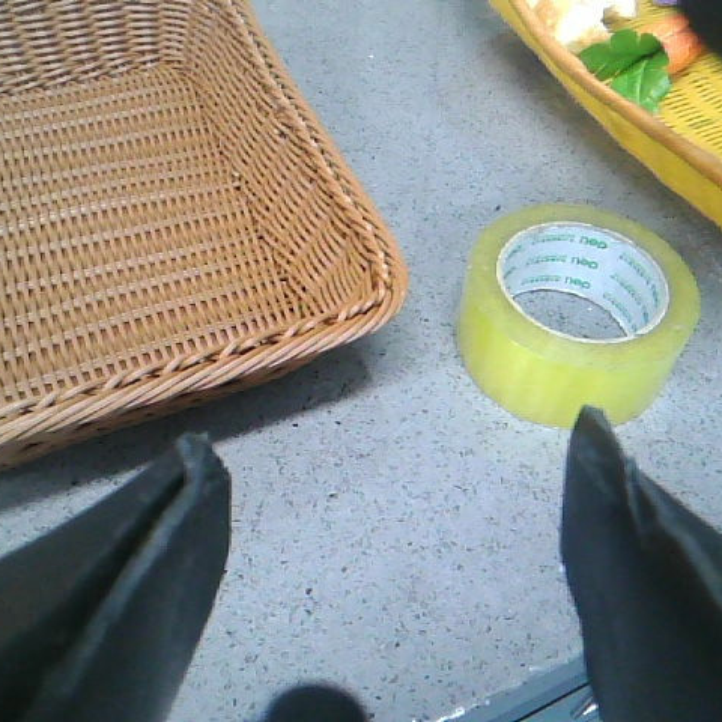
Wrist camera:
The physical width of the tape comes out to 10.1 centimeters.
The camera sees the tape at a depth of 38.9 centimeters.
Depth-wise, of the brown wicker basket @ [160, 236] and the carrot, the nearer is the brown wicker basket.
